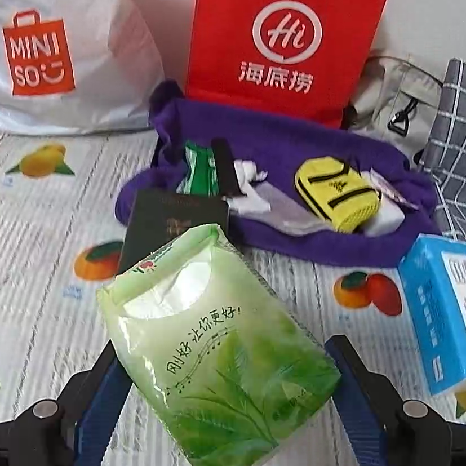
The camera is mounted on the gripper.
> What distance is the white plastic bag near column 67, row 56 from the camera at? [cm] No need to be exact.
29 cm.
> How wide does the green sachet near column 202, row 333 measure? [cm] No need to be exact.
5 cm.
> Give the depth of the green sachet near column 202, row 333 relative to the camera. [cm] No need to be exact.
10 cm.
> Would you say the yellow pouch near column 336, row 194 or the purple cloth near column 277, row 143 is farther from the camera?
The purple cloth.
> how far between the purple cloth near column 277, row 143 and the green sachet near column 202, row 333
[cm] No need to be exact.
40 cm.
